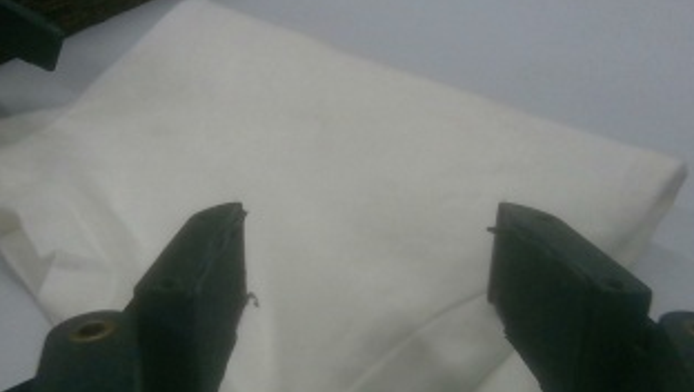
* **Euclidean distance the cloth near 334,217 to the point at 325,388:** 6.2 centimeters
* **the point at 692,50 distance from viewpoint:** 26.2 centimeters
* **dist the point at 692,50 to the point at 399,252:** 21.7 centimeters
* **3D dist the point at 143,67 to the point at 681,7:** 31.5 centimeters
* **larger camera distance the point at 325,388 or the cloth near 334,217:** The cloth near 334,217
